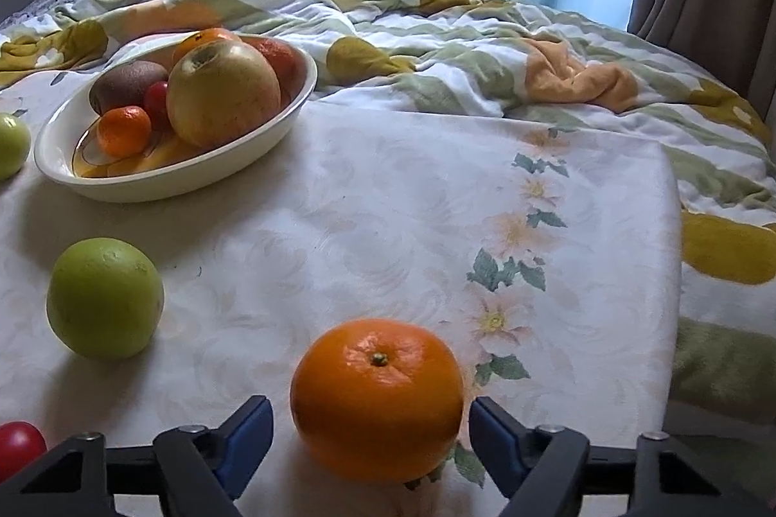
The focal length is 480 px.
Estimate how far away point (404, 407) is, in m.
0.121
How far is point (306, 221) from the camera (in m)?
0.244
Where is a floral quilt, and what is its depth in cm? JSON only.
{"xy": [488, 52], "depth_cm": 65.7}
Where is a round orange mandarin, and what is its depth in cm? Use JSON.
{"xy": [376, 397], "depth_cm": 12.2}
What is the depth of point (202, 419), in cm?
17.6
